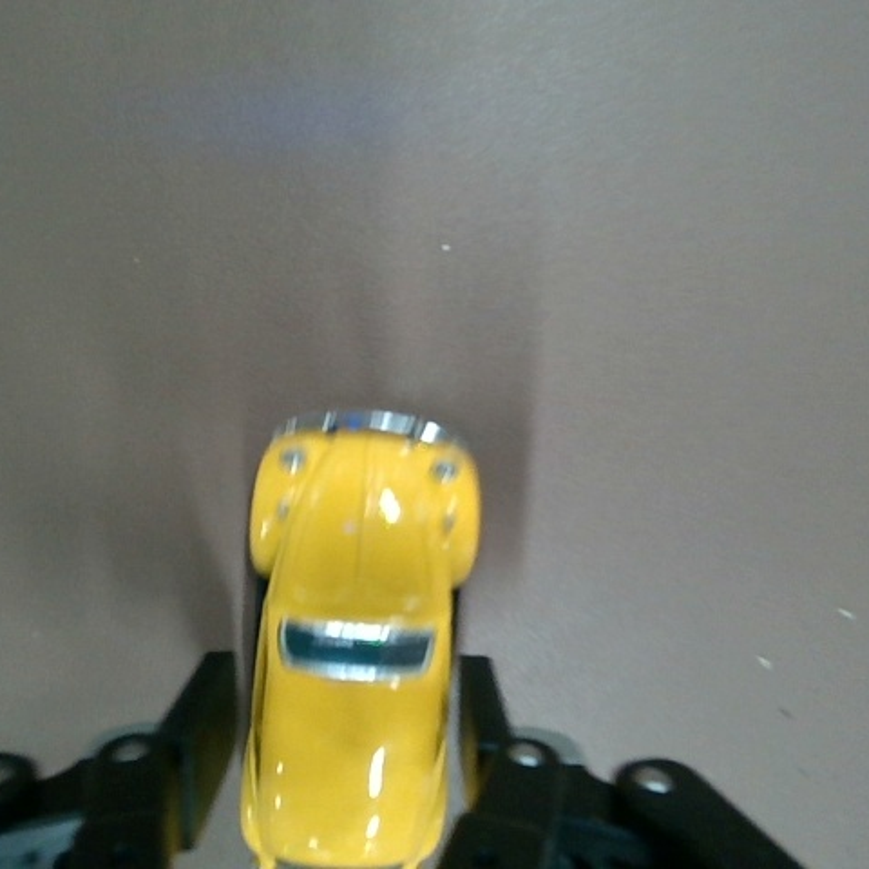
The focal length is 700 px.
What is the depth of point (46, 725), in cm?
16.1
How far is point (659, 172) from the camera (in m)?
0.15
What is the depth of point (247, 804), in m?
0.14
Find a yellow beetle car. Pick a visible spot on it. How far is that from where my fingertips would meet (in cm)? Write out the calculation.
Where the fingertips would meet: pixel (351, 692), depth ≈ 16.4 cm
Yellow beetle car: pixel (366, 496), depth ≈ 13.9 cm
Ahead = object depth - fingertip depth = 13.9 - 16.4 = -2.5 cm
Right of the fingertips ≈ 0.5 cm
Down from the fingertips ≈ -4.8 cm
Distance = √(ahead² + right² + down²) = √((-2.5)² + 0.5² + (-4.8)²) = 5.4 cm
